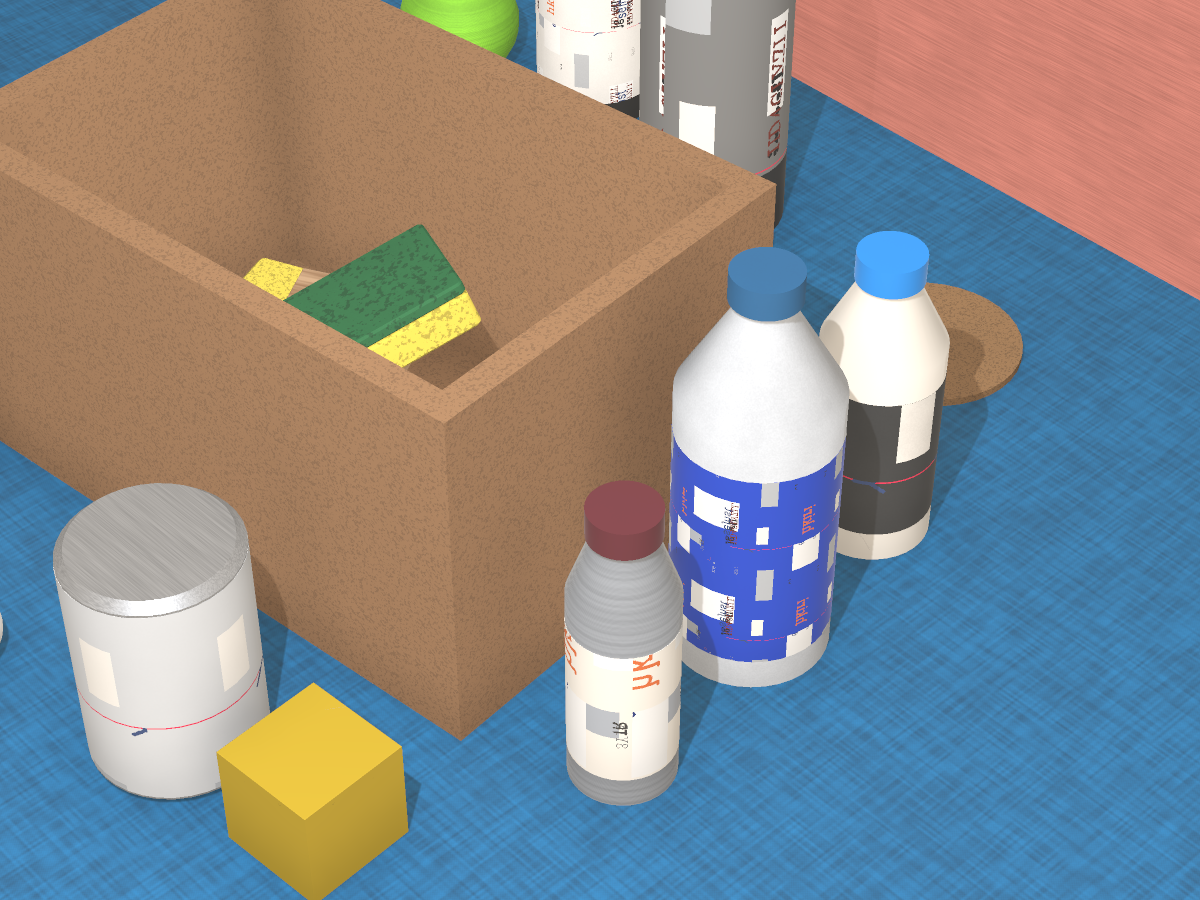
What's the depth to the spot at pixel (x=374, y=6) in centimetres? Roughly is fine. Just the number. 113
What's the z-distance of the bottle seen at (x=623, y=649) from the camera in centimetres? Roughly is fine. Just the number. 93
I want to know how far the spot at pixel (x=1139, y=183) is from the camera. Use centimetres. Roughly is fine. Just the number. 145
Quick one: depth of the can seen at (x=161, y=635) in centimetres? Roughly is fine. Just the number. 93
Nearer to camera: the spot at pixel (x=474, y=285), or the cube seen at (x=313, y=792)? cube seen at (x=313, y=792)
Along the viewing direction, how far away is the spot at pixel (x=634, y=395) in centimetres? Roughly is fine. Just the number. 101
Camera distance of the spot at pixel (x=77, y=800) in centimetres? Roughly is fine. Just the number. 99
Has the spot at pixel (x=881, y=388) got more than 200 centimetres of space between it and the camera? No.
